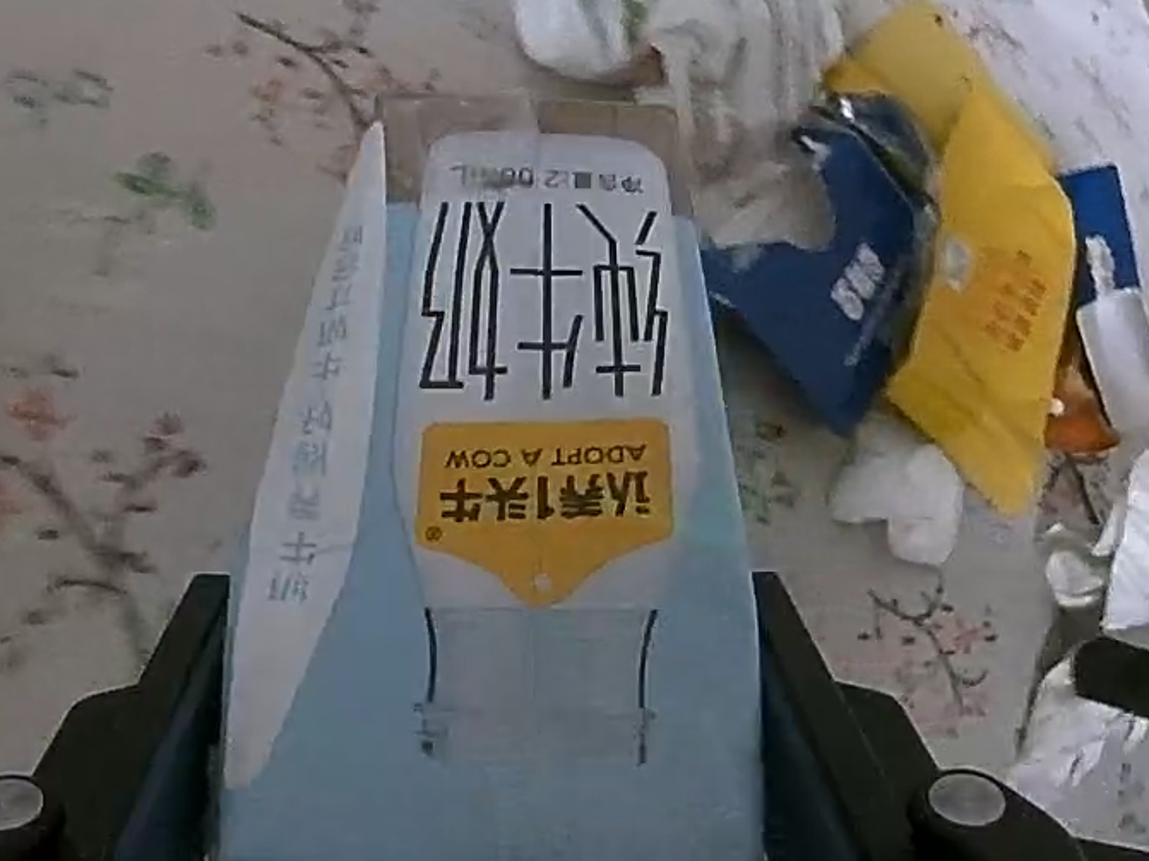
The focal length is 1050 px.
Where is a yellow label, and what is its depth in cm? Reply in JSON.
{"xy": [528, 500], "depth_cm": 10.4}
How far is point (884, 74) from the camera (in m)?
0.309
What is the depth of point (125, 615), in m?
0.175
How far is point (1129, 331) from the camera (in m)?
0.313
